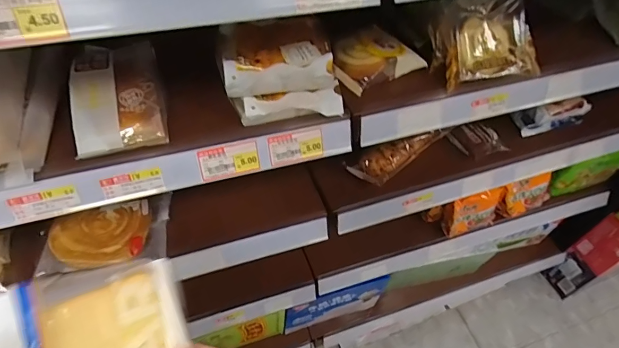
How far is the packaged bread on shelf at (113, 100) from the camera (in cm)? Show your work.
Endpoints: (90, 45), (104, 155)
Physical size ~ 12.7 cm
Size in the image = sqrt((104 - 90)**2 + (155 - 45)**2) = 111 px
Focal length ~ 400 px
Depth = focal length * physical size / size in the image = 400 * 12.7 / 111 = 45.8 cm
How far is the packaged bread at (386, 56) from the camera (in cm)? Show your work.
Endpoints: (335, 77), (406, 46)
Physical size ~ 10.8 cm
Size in the image = sqrt((406 - 335)**2 + (77 - 46)**2) = 77 px
Depth = focal length * physical size / size in the image = 400 * 10.8 / 77 = 56.1 cm
